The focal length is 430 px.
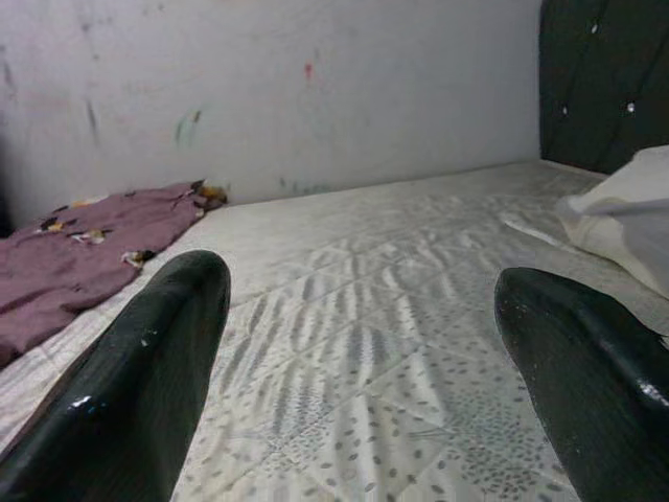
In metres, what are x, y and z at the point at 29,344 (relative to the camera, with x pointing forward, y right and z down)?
(0.601, -0.433, 0.137)

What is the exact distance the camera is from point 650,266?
0.490 metres

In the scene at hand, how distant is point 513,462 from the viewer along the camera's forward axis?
0.300m

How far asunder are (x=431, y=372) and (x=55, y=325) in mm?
578

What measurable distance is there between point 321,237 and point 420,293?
1.206ft

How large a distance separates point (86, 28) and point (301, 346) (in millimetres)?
1352

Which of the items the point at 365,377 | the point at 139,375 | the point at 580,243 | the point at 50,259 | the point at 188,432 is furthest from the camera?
the point at 50,259

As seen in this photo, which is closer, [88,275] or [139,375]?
[139,375]

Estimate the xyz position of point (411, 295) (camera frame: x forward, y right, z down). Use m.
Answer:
(0.587, 0.104, 0.065)

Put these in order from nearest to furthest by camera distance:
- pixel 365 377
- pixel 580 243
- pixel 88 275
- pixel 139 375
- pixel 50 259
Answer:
pixel 139 375, pixel 365 377, pixel 580 243, pixel 88 275, pixel 50 259

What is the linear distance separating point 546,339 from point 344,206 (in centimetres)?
109.9

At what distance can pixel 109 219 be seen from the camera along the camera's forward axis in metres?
1.283

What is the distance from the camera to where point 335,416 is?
0.374 metres

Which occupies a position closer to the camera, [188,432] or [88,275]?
[188,432]

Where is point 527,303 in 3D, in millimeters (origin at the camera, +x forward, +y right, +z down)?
(88, 40, 12)

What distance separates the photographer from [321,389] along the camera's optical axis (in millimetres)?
414

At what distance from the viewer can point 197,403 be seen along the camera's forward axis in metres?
0.085

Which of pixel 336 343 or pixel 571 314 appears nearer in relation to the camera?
pixel 571 314

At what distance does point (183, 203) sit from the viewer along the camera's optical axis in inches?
53.13

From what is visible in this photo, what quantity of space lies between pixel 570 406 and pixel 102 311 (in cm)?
76.7

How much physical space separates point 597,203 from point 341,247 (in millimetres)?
435

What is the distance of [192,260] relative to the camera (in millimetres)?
94

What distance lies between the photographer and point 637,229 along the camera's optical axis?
50.2 cm
